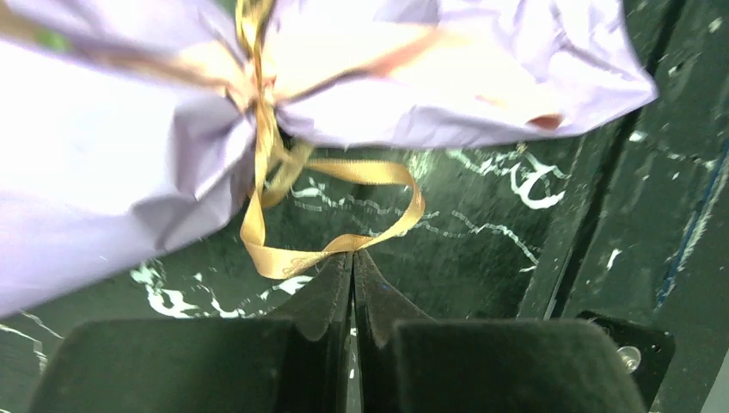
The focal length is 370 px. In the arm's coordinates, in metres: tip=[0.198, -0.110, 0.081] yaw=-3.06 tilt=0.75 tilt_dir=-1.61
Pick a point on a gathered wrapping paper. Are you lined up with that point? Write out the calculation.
Gathered wrapping paper: pixel (135, 158)
Spot straight below the gripper: (341, 225)
Gap right in the image: about -0.073 m
Gap up in the image: about 0.038 m
Image right, in the arm's axes = (cos(yaw), sin(yaw)) = (cos(-3.06), sin(-3.06)) = (-0.997, -0.082)
Image up, in the arm's axes = (-sin(yaw), cos(yaw)) = (0.082, -0.997)
Move = gap right * image right + gap up * image up = -0.073 * (-0.997, -0.082) + 0.038 * (0.082, -0.997) = (0.076, -0.032) m
Goal = tip + move = (0.198, -0.110) + (0.076, -0.032) = (0.274, -0.142) m
Distance to move = sqrt(0.076^2 + (-0.032)^2) = 0.082 m
Lined up (within 0.02 m)? 0.082 >= 0.02, so no
